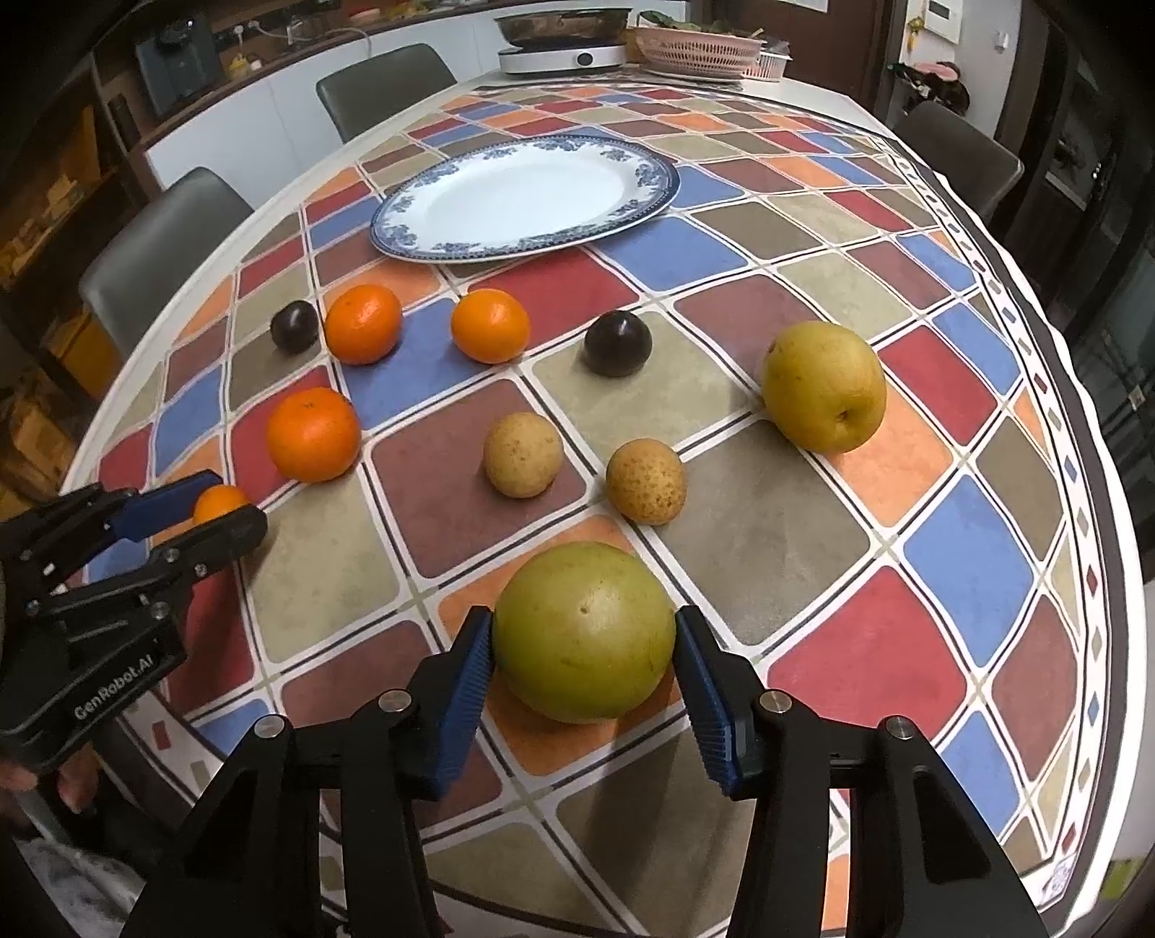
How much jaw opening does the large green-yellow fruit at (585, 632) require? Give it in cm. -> 4.4 cm.
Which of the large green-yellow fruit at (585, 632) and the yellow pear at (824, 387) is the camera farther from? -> The yellow pear.
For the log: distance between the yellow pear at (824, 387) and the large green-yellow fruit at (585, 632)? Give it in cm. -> 10.7 cm.
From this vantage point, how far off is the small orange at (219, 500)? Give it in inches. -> 5.3 in.
